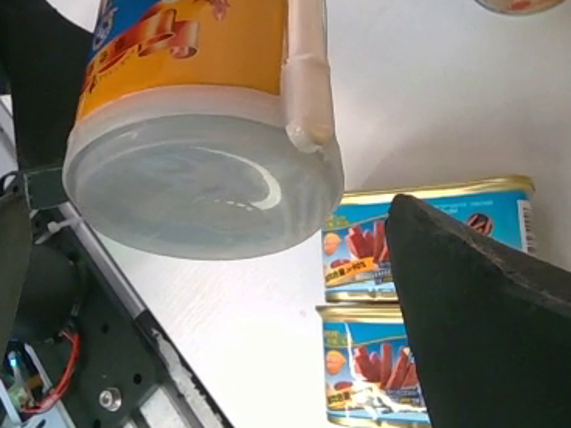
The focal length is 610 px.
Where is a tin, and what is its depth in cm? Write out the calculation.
Location: (370, 363)
Edge pixels: (369, 305), (379, 427)
Size in pixels = sqrt((379 - 369)^2 + (427 - 305)^2) = 122 px
Real size ≈ 5.0 cm
Distance from the camera = focal length * real size / size in pixels = 610 * 5.0 / 122 = 25.0 cm
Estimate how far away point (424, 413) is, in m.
0.25
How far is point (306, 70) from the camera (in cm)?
12.7
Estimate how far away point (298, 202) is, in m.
0.14
